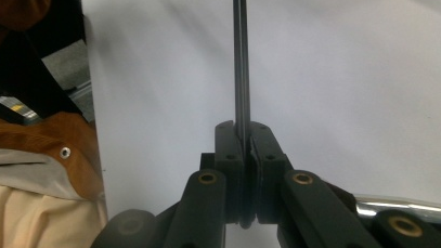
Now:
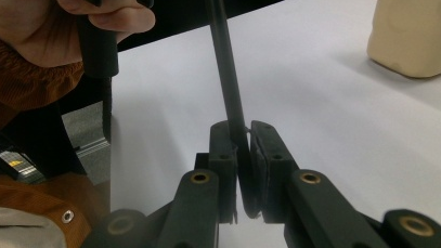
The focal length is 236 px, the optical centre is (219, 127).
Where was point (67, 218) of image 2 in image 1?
[65, 154]
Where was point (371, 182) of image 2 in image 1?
[355, 100]
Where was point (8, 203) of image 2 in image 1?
[4, 144]
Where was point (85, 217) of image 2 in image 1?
[81, 152]
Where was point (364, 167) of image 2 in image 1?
[351, 85]
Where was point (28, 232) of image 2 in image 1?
[32, 168]
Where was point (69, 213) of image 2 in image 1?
[66, 150]
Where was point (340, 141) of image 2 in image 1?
[329, 59]
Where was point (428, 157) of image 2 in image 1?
[420, 71]
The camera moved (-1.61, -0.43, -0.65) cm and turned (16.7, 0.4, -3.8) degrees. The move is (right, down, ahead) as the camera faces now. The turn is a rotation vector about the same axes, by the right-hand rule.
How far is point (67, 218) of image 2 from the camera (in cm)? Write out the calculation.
Match in image 1: (65, 154)
Lens distortion: small
Corrected for the turn = (65, 154) rotated by (-16.7, -0.4, 3.8) degrees = (47, 217)
Disparity in x = 47 − 67 = -20 px
Pixels from centre = 47 − 219 = -172 px
Depth = (focal length × move right − pixels from centre × move ahead) ÷ disparity = (236 × (-1.61) − (-172) × (-0.65)) ÷ (-20) = (-379.96 − 111.8) ÷ (-20) = -491.76 ÷ (-20) = 24.6 cm
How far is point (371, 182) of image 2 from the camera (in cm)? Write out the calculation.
Match in image 1: (355, 100)
Lens distortion: small
Corrected for the turn = (355, 100) rotated by (-16.7, -0.4, 3.8) degrees = (354, 178)
Disparity in x = 354 − 371 = -17 px
Pixels from centre = 354 − 219 = 135 px
Depth = (focal length × move right − pixels from centre × move ahead) ÷ disparity = (236 × (-1.61) − 135 × (-0.65)) ÷ (-17) = (-379.96 − (-87.75)) ÷ (-17) = -292.21 ÷ (-17) = 17.2 cm
